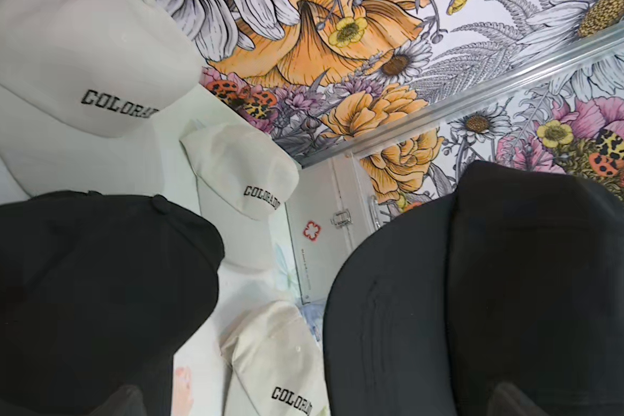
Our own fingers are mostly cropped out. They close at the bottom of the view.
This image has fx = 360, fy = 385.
the plain black cap near (58,292) left-right relation to gripper: left
gripper advance to level with the plain black cap near (58,292): 0.104 metres
